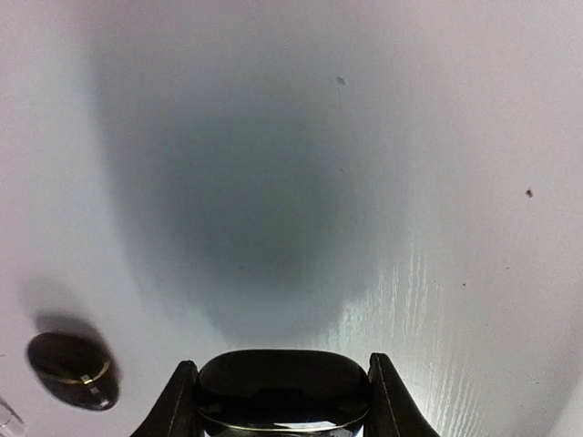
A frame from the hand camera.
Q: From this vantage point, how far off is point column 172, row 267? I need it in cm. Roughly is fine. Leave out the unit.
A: 12
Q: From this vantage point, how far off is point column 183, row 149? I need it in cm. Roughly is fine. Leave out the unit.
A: 11
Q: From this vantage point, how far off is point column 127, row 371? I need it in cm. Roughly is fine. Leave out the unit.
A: 15
